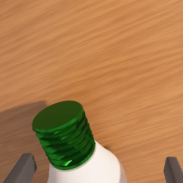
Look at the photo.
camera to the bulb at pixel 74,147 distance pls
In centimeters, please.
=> That's 8.5 centimetres.
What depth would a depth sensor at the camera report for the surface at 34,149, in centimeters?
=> The depth is 13.7 centimetres.
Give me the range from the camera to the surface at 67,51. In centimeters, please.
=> 10.0 centimetres.
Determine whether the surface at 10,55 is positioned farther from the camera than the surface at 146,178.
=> no
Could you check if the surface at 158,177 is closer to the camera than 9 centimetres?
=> no
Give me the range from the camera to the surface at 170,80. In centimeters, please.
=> About 10.1 centimetres from the camera.
